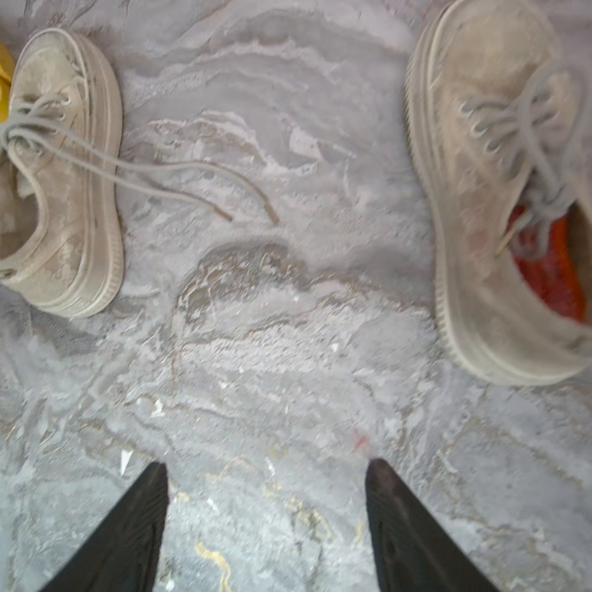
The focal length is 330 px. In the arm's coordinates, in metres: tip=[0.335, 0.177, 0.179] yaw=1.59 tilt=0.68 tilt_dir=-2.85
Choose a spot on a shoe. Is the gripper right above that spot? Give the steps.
Shoe: pixel (533, 307)
Where the gripper would land: (316, 404)
Gap right in the picture ≈ 0.116 m
Gap up in the picture ≈ 0.058 m
Picture right, in the arm's axes = (cos(yaw), sin(yaw)) = (cos(1.59), sin(1.59)) = (-0.019, 1.000)
Picture up, in the arm's axes = (-sin(yaw), cos(yaw)) = (-1.000, -0.019)
Move = gap right × picture right + gap up × picture up = 0.116 × (-0.019, 1.000) + 0.058 × (-1.000, -0.019) = (-0.060, 0.115) m
Target = tip + move = (0.335, 0.177) + (-0.060, 0.115) = (0.275, 0.292) m
Distance to move = √((-0.060)² + 0.115²) = 0.130 m
Lined up (within 0.02 m)? 0.130 ≥ 0.02, so no
